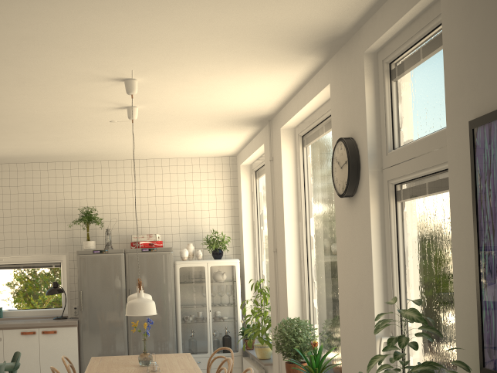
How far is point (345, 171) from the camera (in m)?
4.190
